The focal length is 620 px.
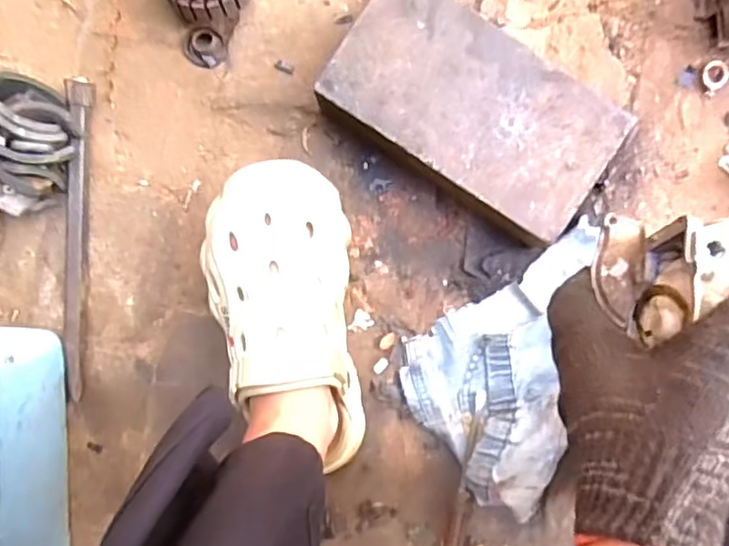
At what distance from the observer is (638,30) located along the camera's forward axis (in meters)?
0.53

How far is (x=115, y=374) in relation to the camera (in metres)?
0.56

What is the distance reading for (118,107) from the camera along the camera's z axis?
21.17 inches

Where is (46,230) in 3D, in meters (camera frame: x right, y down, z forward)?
(-0.280, -0.037, 0.542)

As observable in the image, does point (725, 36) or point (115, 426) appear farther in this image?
point (115, 426)

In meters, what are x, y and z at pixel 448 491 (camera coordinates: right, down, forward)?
(0.077, 0.200, 0.562)

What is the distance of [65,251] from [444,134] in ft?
1.12

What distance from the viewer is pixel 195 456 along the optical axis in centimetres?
31.8

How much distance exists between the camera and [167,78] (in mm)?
535

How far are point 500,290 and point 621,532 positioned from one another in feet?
1.10

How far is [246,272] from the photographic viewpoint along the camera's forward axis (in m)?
0.44

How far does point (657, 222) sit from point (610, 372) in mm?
340

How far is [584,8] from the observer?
0.54 m

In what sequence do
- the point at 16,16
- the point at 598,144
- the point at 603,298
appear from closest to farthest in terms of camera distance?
the point at 603,298 → the point at 598,144 → the point at 16,16

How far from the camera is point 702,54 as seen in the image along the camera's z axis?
1.721 ft

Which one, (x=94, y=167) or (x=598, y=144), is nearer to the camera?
(x=598, y=144)

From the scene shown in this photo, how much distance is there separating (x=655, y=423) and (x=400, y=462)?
363 mm

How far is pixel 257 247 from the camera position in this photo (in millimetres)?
432

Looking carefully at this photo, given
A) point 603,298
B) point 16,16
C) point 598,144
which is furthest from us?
point 16,16

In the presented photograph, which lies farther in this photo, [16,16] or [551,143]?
[16,16]

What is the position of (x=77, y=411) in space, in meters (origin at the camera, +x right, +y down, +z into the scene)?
(-0.256, 0.124, 0.551)

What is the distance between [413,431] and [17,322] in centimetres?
36.6

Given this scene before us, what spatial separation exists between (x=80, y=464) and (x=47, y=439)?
64 mm
